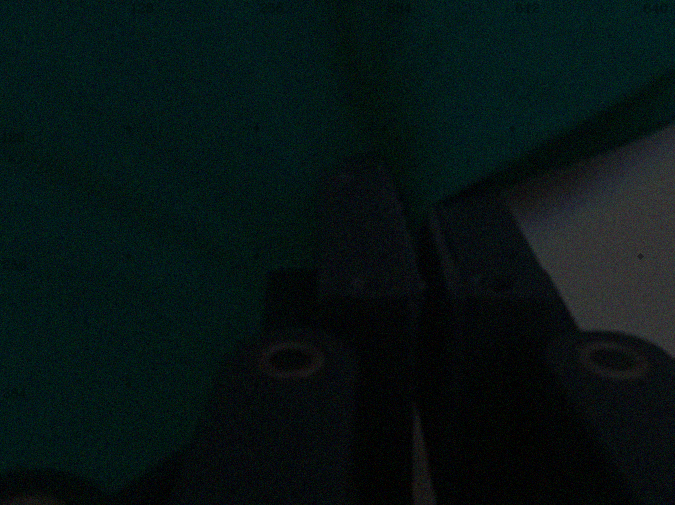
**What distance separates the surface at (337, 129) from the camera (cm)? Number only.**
13.1

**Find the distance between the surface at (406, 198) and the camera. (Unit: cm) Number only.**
11.3

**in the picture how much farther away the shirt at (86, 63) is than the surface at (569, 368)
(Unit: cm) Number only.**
7.2

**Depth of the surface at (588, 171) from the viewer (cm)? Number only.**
12.3

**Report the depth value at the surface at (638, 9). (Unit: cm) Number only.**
12.3

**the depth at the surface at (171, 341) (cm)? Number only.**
13.3

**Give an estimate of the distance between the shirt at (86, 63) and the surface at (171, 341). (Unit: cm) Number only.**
5.1

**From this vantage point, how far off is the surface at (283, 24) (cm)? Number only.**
13.8

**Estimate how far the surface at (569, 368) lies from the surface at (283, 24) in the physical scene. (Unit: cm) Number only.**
8.7

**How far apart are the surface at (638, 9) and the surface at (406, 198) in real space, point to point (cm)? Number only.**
4.7

